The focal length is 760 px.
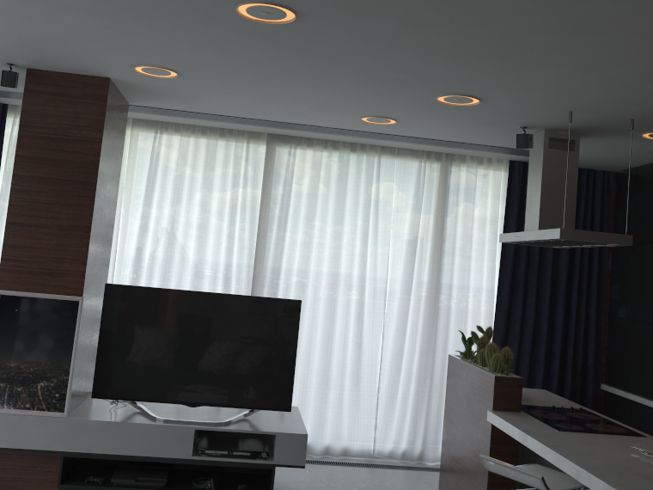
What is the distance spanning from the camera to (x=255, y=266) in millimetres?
6198

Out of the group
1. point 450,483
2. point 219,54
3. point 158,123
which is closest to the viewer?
point 219,54

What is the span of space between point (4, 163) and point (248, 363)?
277 cm

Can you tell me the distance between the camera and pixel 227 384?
4.84m

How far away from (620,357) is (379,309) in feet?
6.47

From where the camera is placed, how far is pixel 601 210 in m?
6.51

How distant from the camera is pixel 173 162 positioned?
6209mm

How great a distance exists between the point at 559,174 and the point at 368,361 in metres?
2.29

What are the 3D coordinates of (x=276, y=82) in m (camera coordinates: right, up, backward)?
(-0.29, 0.94, -4.35)

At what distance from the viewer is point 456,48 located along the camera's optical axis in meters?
3.38

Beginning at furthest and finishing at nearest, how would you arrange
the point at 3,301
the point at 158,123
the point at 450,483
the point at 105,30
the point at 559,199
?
the point at 158,123
the point at 450,483
the point at 559,199
the point at 3,301
the point at 105,30

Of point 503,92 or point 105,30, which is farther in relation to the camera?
point 503,92

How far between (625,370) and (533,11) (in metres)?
4.07

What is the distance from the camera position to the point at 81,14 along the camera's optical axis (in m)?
3.40

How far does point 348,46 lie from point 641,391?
150 inches

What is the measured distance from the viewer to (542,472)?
370 cm

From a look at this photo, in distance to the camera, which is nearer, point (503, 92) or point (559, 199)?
point (503, 92)

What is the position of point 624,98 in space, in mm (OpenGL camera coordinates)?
(1589, 781, -3979)

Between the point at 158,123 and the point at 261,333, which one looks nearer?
the point at 261,333

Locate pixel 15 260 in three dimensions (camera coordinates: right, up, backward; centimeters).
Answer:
(-186, -9, -458)

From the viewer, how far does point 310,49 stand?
3.62 m

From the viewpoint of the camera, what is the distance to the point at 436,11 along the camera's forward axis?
2.92 m

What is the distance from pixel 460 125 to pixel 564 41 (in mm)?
1987
